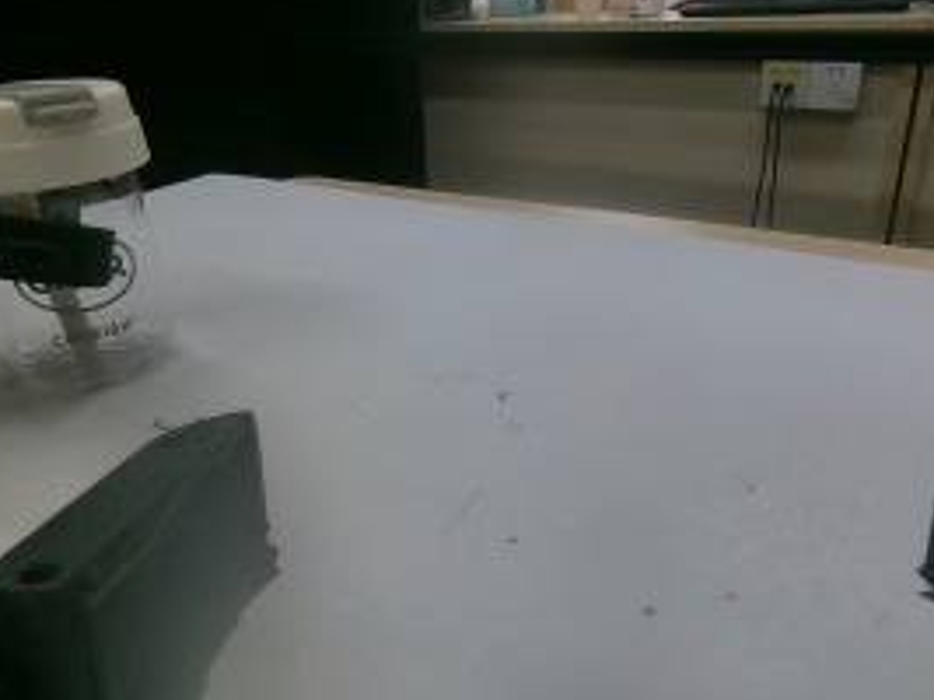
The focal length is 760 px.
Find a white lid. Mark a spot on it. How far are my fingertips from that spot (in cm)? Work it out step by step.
Where the fingertips would meet: at (590, 439), depth ≈ 11.2 cm
White lid: at (22, 138), depth ≈ 26.7 cm
Forward = object depth - fingertip depth = 26.7 - 11.2 = 15.5 cm
Right of the fingertips ≈ -18.9 cm
Down from the fingertips ≈ -9.7 cm
Distance = √(forward² + right² + down²) = √(15.5² + (-18.9)² + (-9.7)²) = 26.3 cm
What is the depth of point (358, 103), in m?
1.30
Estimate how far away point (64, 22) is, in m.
0.84
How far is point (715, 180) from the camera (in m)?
1.52
